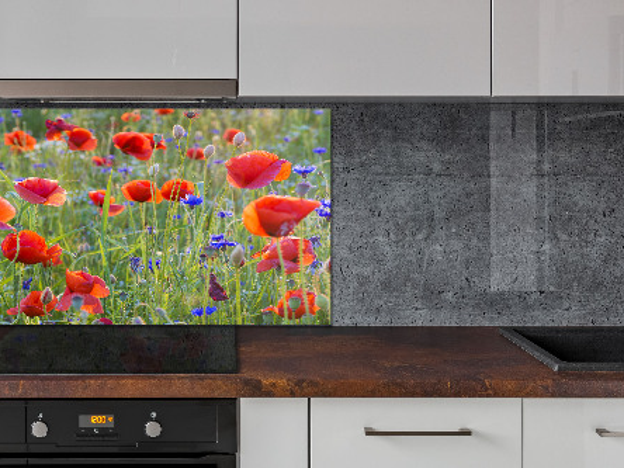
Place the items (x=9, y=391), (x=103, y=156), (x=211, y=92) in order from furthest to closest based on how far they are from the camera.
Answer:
1. (x=103, y=156)
2. (x=211, y=92)
3. (x=9, y=391)

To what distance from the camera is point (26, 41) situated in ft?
6.57

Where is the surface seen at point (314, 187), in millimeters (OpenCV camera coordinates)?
(4, -115, 2439)

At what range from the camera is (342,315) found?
245 cm

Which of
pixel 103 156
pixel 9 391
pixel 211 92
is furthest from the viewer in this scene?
pixel 103 156

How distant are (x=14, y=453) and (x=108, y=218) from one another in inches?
32.0

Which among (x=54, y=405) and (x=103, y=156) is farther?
(x=103, y=156)

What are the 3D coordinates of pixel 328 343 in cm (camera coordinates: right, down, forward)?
(3, 24, 217)

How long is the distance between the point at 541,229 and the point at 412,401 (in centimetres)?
84

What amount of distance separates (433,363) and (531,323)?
62 centimetres

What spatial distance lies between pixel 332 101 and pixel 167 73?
47cm

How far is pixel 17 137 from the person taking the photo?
240cm

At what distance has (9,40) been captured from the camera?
6.57 feet

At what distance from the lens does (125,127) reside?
242 centimetres

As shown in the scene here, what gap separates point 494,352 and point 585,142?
2.22 feet

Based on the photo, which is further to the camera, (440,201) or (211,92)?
(440,201)

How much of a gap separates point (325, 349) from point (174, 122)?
0.72 m

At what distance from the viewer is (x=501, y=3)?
208cm

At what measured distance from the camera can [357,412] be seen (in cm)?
180

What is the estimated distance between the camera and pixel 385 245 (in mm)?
2452

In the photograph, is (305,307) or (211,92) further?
(305,307)

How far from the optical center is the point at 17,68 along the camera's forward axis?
2.01 meters

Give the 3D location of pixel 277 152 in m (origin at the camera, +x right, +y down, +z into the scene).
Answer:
(-0.09, -0.20, 2.43)
